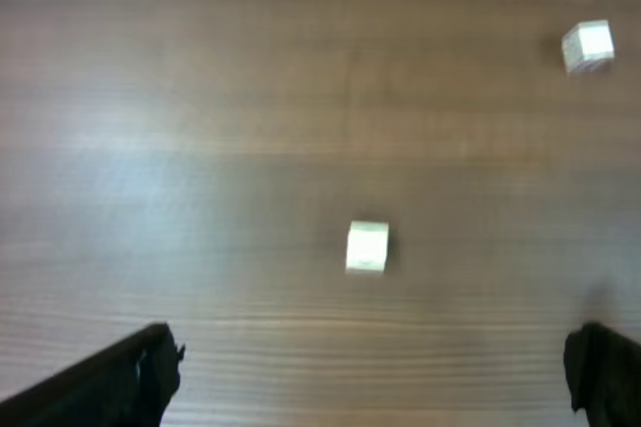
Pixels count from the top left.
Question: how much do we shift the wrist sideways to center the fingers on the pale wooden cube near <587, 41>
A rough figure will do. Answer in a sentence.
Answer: The side offset from the fingertips to the pale wooden cube near <587, 41> works out to 19 cm to the right.

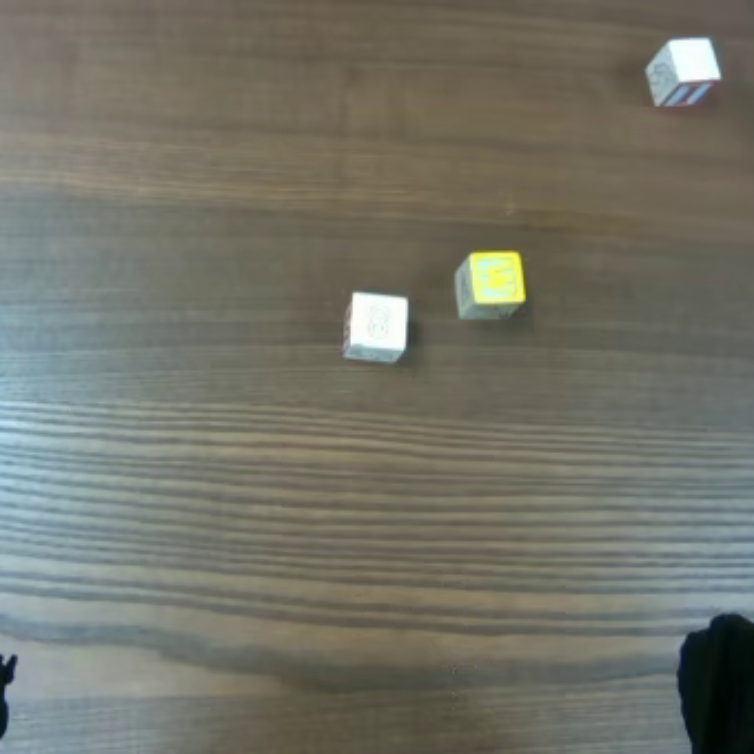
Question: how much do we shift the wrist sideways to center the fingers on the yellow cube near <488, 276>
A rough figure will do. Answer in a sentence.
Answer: The side offset from the fingertips to the yellow cube near <488, 276> works out to 7 cm to the right.

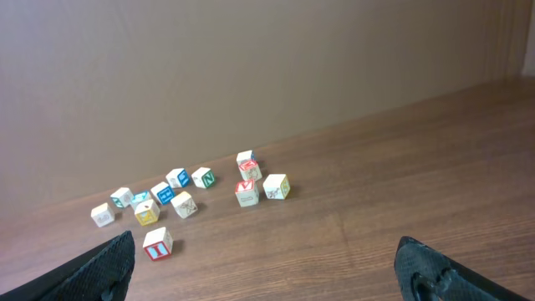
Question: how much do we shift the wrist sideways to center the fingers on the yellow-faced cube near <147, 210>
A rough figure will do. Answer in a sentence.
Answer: The side offset from the fingertips to the yellow-faced cube near <147, 210> works out to 21 cm to the left.

